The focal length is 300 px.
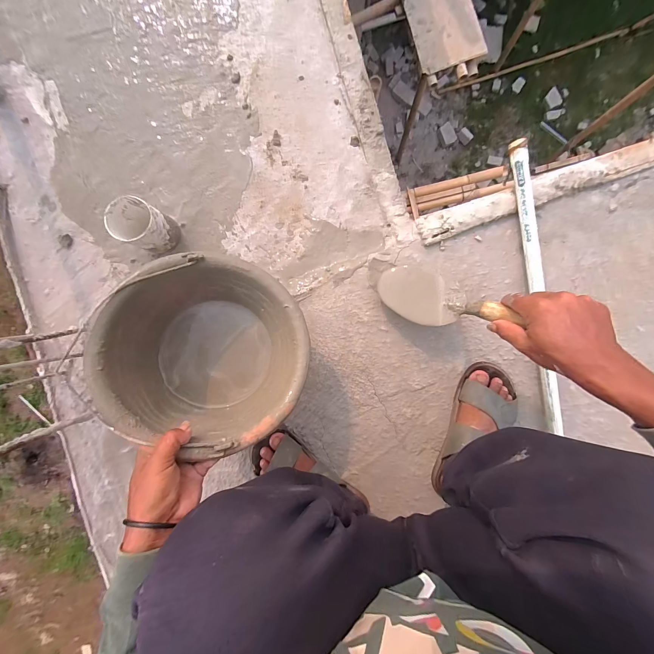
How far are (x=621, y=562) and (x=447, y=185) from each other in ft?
8.015

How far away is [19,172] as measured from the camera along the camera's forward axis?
22.59 inches

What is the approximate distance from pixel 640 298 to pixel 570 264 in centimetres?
14.1

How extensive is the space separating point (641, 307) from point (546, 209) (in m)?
0.247

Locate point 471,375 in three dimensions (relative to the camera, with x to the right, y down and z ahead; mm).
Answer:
(253, 85, 521)

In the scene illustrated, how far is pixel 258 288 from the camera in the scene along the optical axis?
1.391 ft

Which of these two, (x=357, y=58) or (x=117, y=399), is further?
(x=357, y=58)

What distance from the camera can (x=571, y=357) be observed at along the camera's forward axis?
0.987 feet

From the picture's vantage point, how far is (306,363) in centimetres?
40.3

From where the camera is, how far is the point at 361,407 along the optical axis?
22.02 inches

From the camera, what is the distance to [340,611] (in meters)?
0.200

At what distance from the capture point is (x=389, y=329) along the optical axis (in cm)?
54.5

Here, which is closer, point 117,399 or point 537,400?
point 117,399

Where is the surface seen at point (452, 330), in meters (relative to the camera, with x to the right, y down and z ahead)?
(0.228, 0.006, 0.541)

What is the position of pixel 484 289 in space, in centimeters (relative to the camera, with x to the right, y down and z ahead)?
(28.1, -6.7, 53.1)

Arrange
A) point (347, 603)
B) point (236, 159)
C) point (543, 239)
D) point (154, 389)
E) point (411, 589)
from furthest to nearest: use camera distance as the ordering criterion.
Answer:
point (236, 159), point (543, 239), point (154, 389), point (411, 589), point (347, 603)

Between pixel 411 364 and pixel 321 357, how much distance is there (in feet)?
0.545

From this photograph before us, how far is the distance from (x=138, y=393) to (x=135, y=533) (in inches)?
6.32

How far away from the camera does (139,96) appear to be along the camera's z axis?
0.577 m

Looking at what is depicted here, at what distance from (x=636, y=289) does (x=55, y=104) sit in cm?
114.0

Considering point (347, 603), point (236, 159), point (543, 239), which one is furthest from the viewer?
point (236, 159)

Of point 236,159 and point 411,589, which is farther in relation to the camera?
point 236,159

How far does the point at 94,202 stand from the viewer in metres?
0.583
